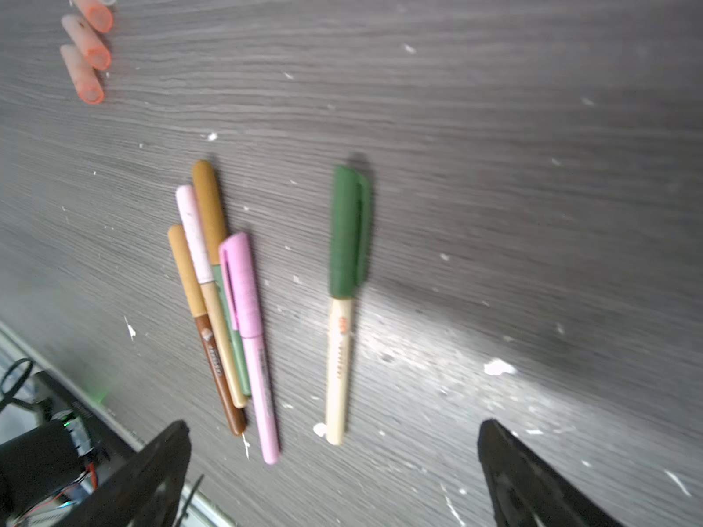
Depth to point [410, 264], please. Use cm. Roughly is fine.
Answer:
14cm
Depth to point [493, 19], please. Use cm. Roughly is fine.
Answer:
11cm
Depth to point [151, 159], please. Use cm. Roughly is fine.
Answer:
20cm
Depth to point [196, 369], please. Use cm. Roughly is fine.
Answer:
22cm
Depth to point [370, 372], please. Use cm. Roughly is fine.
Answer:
16cm
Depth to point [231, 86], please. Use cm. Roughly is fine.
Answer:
17cm
